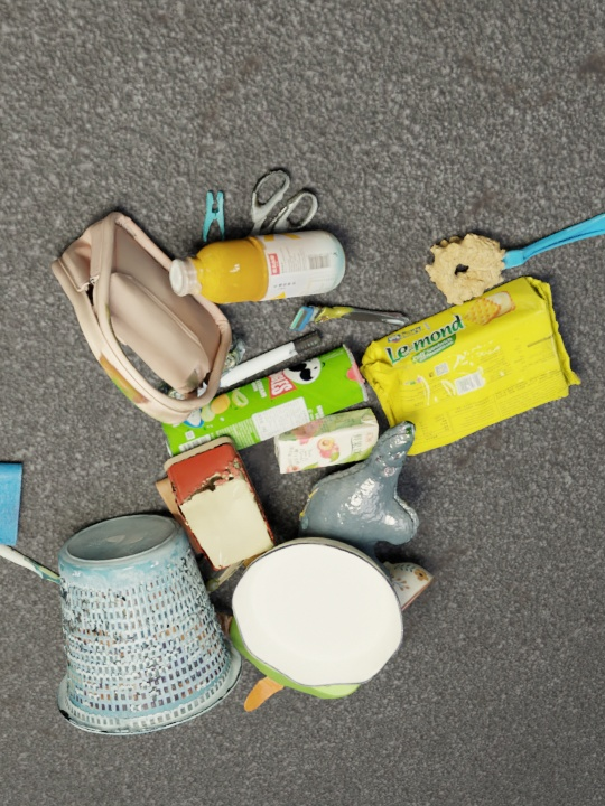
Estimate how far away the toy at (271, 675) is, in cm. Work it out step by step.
Edges: (224, 569), (334, 699)
Actual size ~ 22.3 cm
Apparent size = sqrt((334 - 224)**2 + (699 - 569)**2) = 170 px
Focal length ~ 1030 px
Depth = focal length * actual size / apparent size = 1030 * 22.3 / 170 = 135.1 cm
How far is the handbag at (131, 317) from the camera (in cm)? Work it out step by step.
Edges: (67, 246), (212, 399)
Actual size ~ 21.0 cm
Apparent size = sqrt((212 - 67)**2 + (399 - 246)**2) = 211 px
Depth = focal length * actual size / apparent size = 1030 * 21.0 / 211 = 102.5 cm
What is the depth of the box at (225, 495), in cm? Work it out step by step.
Edges: (191, 448), (242, 562)
Actual size ~ 14.3 cm
Apparent size = sqrt((242 - 191)**2 + (562 - 448)**2) = 125 px
Depth = focal length * actual size / apparent size = 1030 * 14.3 / 125 = 117.8 cm
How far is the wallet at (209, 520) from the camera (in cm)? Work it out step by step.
Edges: (184, 463), (242, 562)
Actual size ~ 14.0 cm
Apparent size = sqrt((242 - 184)**2 + (562 - 463)**2) = 115 px
Depth = focal length * actual size / apparent size = 1030 * 14.0 / 115 = 125.4 cm
